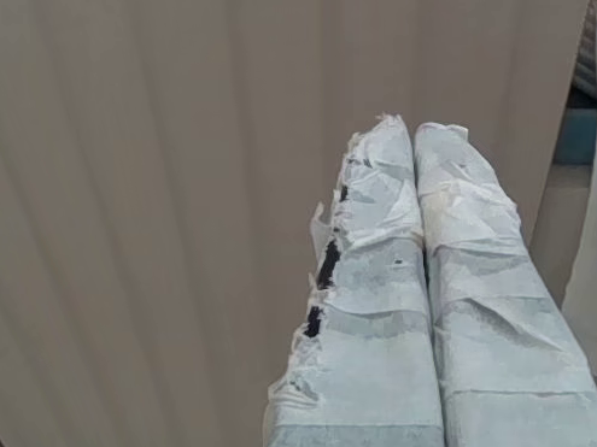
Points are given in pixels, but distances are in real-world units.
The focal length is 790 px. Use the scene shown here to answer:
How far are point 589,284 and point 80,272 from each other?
0.328 m

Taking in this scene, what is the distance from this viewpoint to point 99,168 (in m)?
0.433

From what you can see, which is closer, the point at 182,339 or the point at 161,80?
the point at 161,80

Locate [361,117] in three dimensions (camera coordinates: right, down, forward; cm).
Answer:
(3.3, -5.4, 39.4)

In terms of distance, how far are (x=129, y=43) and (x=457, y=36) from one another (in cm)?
15.3

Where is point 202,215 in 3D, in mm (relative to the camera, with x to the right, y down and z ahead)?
(-54, -5, 456)

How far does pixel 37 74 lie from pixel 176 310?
19.7 cm

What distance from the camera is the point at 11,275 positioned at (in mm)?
513

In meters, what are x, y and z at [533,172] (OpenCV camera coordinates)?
(0.128, -0.028, 0.415)

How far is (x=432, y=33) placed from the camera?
0.354 meters

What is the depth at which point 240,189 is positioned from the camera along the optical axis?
438 millimetres

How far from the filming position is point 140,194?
0.447m

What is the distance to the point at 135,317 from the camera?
538 mm

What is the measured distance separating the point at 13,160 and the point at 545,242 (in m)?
0.316

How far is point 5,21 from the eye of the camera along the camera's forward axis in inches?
14.43

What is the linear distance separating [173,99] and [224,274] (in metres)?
0.140

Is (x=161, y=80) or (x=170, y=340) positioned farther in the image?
(x=170, y=340)

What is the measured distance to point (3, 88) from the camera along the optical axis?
396 millimetres

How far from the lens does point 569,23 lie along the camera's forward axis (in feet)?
1.131

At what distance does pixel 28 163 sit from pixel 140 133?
0.070m
